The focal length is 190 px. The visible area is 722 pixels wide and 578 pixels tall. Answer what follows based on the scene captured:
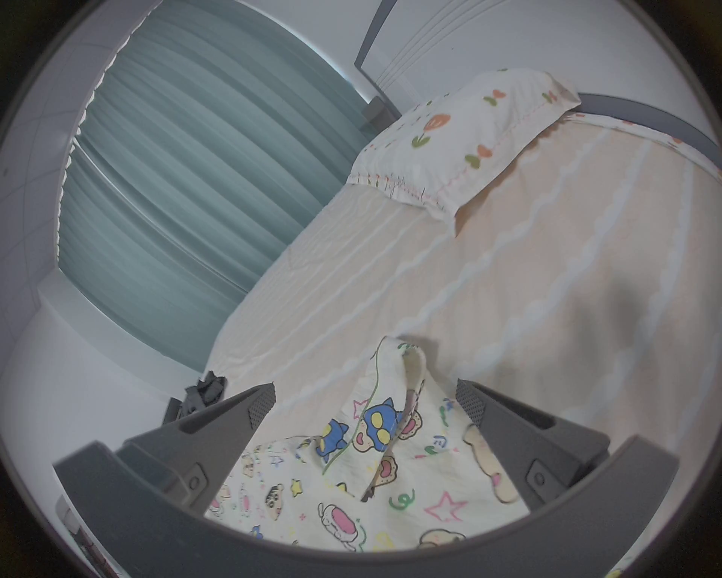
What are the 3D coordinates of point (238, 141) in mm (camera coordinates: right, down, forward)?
(-776, -941, 921)

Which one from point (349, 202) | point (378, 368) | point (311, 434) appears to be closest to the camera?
point (378, 368)

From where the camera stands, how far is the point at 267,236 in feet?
4.313

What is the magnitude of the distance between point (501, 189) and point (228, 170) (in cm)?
147.8

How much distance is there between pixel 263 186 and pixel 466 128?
1.305m

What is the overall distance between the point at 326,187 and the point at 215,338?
1.800m

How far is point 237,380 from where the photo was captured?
0.481 meters

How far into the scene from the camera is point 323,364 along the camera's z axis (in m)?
0.263

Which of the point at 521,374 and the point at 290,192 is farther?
the point at 290,192

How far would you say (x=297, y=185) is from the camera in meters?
1.180

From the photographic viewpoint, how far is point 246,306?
1033mm

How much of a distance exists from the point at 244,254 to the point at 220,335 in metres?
0.660

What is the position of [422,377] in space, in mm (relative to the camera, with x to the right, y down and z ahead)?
(49, 69, 142)

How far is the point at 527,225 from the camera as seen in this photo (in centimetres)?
15.7

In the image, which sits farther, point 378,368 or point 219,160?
point 219,160

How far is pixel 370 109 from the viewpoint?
2.995ft

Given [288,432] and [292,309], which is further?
[292,309]

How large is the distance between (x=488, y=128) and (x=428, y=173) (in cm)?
11.8

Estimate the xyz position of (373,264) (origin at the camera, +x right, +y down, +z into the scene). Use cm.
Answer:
(2.2, -4.1, 31.8)

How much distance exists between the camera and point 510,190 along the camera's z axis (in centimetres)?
19.3

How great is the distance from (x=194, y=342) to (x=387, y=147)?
2.404 meters

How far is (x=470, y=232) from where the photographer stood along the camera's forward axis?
208mm

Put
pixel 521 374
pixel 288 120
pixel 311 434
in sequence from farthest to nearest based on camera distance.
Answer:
1. pixel 288 120
2. pixel 311 434
3. pixel 521 374
